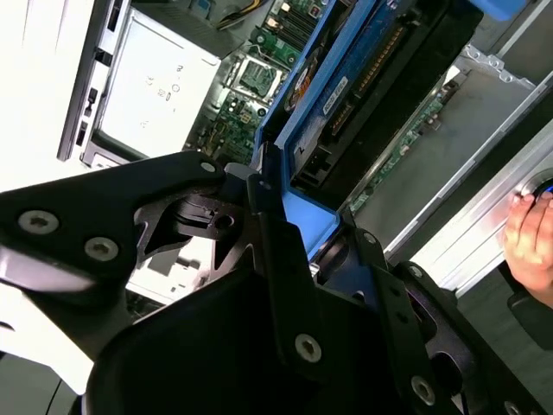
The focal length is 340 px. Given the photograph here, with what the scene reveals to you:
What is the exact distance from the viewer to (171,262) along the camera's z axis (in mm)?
456

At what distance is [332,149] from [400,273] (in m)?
0.052

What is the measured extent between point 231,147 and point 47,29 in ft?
0.893

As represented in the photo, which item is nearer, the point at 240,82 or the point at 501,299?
the point at 240,82

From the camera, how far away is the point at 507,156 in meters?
0.298

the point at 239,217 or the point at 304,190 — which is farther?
the point at 304,190

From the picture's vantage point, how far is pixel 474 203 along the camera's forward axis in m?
0.520

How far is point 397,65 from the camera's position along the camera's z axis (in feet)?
0.372

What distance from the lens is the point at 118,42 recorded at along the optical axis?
277mm

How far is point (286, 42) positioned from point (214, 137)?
0.153 meters

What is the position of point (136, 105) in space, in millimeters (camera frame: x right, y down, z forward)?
(-125, -91, 308)

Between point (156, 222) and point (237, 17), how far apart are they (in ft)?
1.165

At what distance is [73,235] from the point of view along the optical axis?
67 mm

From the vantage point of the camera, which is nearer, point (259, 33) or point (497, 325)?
point (259, 33)

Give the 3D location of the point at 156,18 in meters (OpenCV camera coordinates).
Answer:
(-0.096, -0.152, 0.275)

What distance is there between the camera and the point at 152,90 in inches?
11.84

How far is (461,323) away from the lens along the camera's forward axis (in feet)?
0.337

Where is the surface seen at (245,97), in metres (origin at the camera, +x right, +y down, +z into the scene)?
(-0.037, -0.138, 0.433)

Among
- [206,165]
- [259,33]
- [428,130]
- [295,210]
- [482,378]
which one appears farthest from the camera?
[428,130]

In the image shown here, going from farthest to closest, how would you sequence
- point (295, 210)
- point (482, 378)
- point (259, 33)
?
1. point (259, 33)
2. point (295, 210)
3. point (482, 378)

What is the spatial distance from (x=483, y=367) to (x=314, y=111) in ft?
0.349

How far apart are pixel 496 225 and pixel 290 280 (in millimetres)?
572

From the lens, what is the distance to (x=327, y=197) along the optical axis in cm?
13.9
